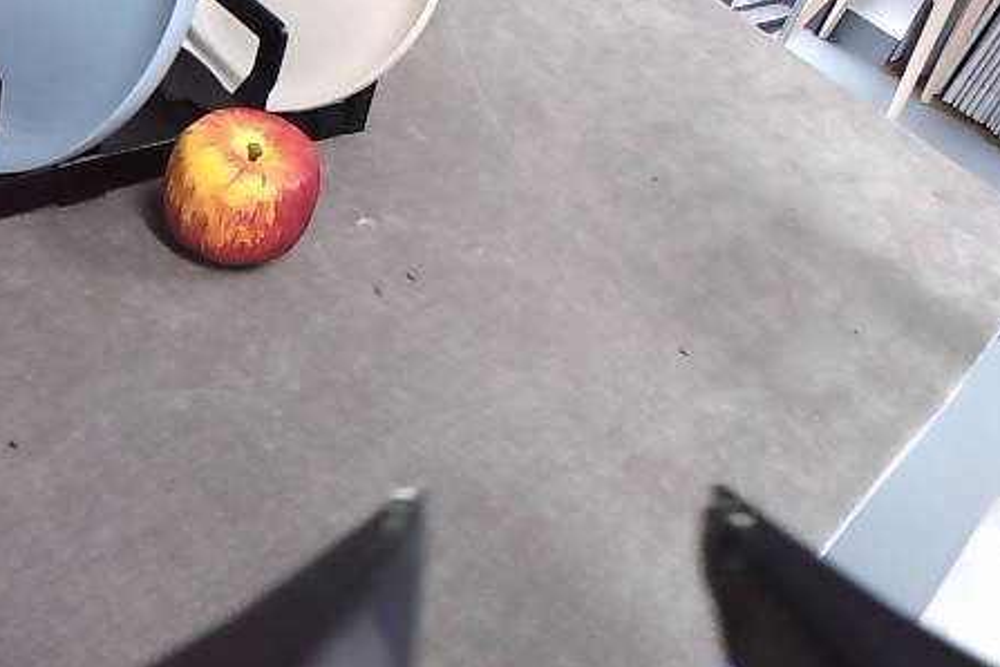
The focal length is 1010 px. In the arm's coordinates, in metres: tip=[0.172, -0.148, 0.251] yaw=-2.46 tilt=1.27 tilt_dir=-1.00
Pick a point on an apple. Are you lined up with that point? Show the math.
Apple: pixel (244, 171)
Spot straight below the gripper: below the picture
Offset right in the picture ~ -0.093 m
Offset up in the picture ~ 0.324 m
Picture right, in the arm's axes = (cos(yaw), sin(yaw)) = (cos(-2.46), sin(-2.46)) = (-0.777, -0.630)
Picture up, in the arm's axes = (-sin(yaw), cos(yaw)) = (0.630, -0.777)
Move = offset right * picture right + offset up * picture up = -0.093 * (-0.777, -0.630) + 0.324 * (0.630, -0.777) = (0.276, -0.193) m
New position = tip + move = (0.172, -0.148) + (0.276, -0.193) = (0.448, -0.341) m
Length of the move = sqrt(0.276**2 + (-0.193)**2) = 0.337 m
Lined up (within 0.02 m)? 0.337 >= 0.02, so no
